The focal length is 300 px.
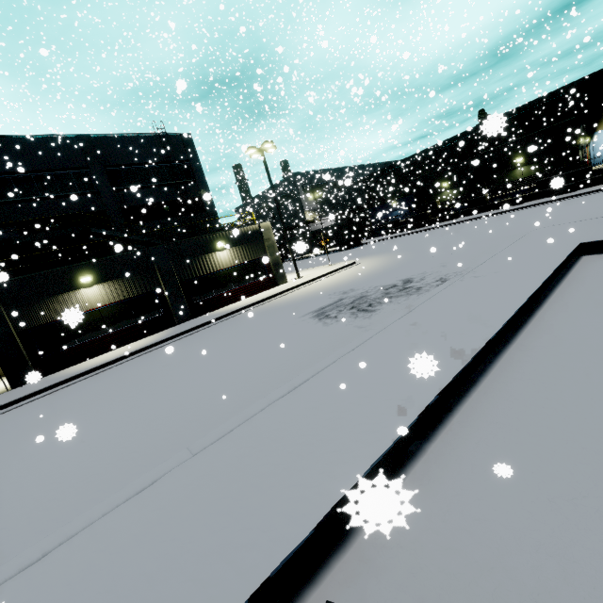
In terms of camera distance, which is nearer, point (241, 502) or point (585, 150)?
point (241, 502)

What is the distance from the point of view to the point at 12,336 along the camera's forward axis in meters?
14.3

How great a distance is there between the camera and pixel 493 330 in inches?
233

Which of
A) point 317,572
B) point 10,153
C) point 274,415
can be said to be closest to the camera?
point 317,572

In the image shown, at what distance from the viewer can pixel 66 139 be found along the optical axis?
22250 mm

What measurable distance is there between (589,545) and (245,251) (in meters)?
21.4

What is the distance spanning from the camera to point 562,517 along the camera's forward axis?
286cm

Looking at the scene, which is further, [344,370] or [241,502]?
[344,370]

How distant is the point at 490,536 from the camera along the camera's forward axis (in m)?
2.88

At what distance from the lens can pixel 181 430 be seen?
621 cm

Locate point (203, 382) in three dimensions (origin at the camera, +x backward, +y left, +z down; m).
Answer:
(-8.52, 2.76, 2.28)

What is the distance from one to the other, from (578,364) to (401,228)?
1525 inches

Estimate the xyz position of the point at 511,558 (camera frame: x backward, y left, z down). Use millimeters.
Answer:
(-2670, -1856, 2274)

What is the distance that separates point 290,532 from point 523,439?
3.09 meters

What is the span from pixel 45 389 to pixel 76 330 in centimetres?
434

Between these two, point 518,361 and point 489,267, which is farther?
point 489,267

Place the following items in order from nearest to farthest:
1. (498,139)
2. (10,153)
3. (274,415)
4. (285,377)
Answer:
1. (274,415)
2. (285,377)
3. (10,153)
4. (498,139)

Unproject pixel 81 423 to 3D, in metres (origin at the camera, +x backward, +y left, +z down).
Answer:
(-8.19, 5.97, 3.31)

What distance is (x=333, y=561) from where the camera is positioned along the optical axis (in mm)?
3072

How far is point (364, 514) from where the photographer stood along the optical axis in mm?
733

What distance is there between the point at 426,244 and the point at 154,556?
2452 centimetres

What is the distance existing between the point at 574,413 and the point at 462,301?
4357mm

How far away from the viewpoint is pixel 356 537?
10.6 ft
